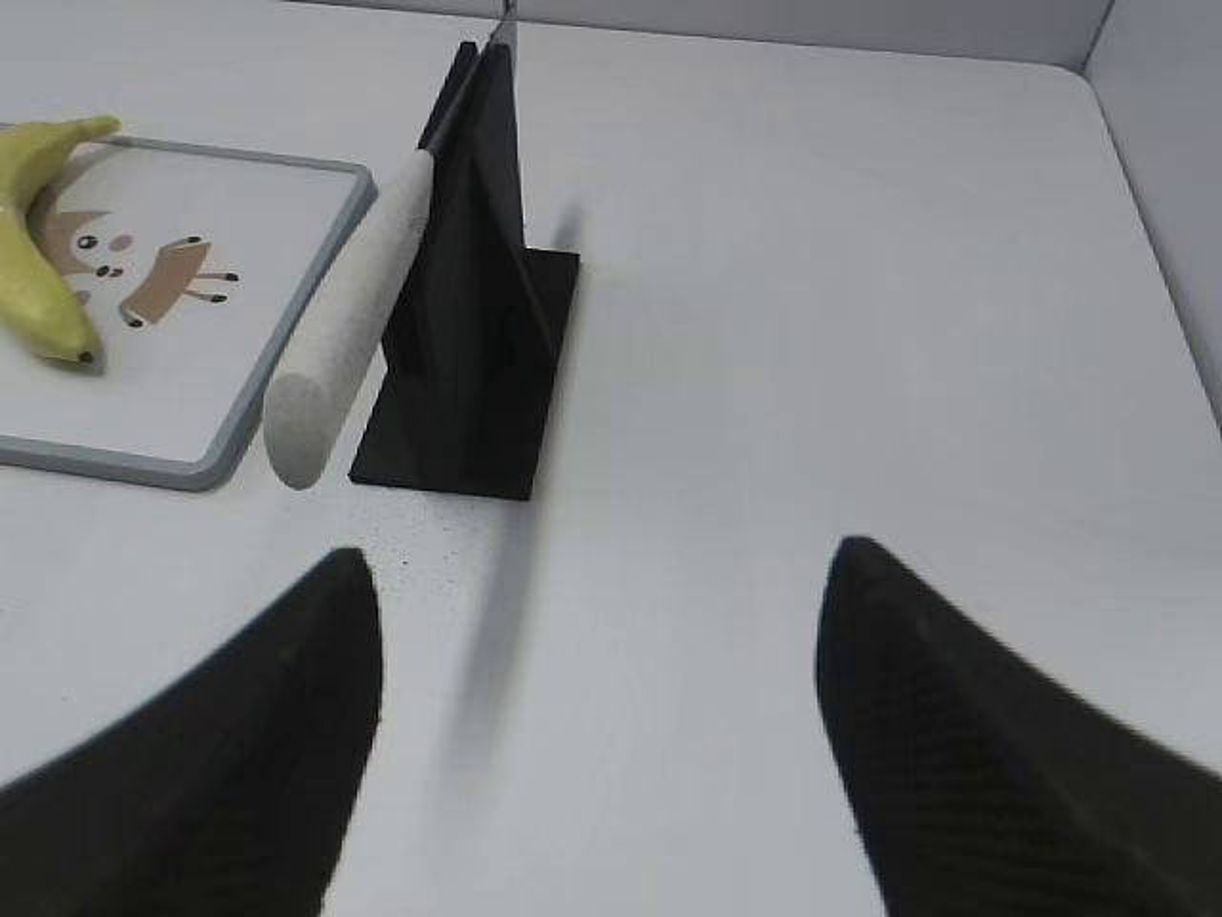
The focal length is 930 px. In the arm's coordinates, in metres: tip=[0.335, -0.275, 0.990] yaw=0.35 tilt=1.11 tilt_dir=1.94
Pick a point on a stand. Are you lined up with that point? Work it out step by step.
Stand: pixel (466, 289)
Where the gripper would land, going straight down: below the image
Error right in the image ≈ -0.056 m
Error up in the image ≈ 0.223 m
Image right, in the arm's axes = (cos(yaw), sin(yaw)) = (cos(0.35), sin(0.35)) = (0.939, 0.343)
Image up, in the arm's axes = (-sin(yaw), cos(yaw)) = (-0.343, 0.939)
Move = error right · image right + error up · image up = -0.056 · (0.939, 0.343) + 0.223 · (-0.343, 0.939) = (-0.129, 0.190) m
New position = tip + move = (0.335, -0.275) + (-0.129, 0.190) = (0.206, -0.085) m
Distance to move = √((-0.129)² + 0.190²) = 0.230 m
Lined up (within 0.02 m)? 0.230 ≥ 0.02, so no
